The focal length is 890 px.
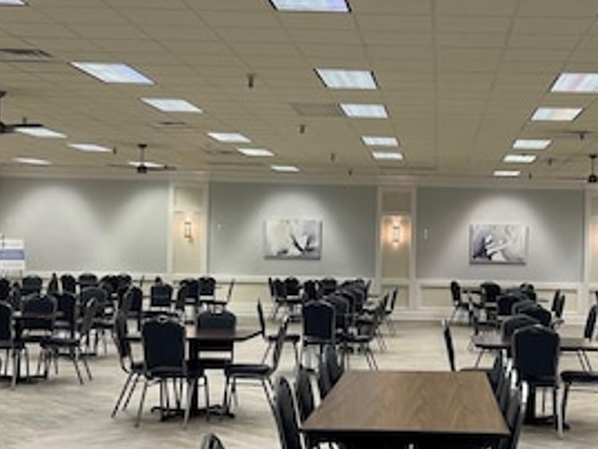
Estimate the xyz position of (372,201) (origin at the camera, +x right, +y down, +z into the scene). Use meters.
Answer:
(1.76, -0.55, 21.08)

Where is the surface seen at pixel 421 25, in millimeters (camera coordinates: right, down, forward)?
(998, -1612, 7215)

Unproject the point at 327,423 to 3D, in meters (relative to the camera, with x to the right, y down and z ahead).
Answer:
(0.14, 0.89, 4.01)

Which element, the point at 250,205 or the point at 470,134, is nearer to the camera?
the point at 470,134

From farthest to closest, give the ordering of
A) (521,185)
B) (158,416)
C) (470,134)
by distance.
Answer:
1. (521,185)
2. (470,134)
3. (158,416)

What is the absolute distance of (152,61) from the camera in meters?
9.17

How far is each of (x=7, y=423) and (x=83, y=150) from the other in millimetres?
9815

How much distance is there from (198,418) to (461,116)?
539 centimetres

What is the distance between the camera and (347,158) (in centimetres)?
1748

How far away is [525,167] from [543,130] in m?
5.42

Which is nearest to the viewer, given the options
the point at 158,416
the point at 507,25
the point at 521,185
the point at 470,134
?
the point at 507,25

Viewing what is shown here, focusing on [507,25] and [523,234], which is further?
[523,234]

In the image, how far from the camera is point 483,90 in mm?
9750

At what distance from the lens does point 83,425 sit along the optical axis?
834 cm

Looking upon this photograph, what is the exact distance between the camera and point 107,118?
43.8 ft

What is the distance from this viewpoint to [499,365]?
5483 mm

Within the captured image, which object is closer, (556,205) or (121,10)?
(121,10)

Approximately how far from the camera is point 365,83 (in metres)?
9.84

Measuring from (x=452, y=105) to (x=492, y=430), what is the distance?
7.44m

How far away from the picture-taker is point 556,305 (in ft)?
46.8

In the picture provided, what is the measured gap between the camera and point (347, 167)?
758 inches

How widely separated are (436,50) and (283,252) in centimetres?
1355

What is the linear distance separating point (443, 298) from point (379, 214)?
2.52m
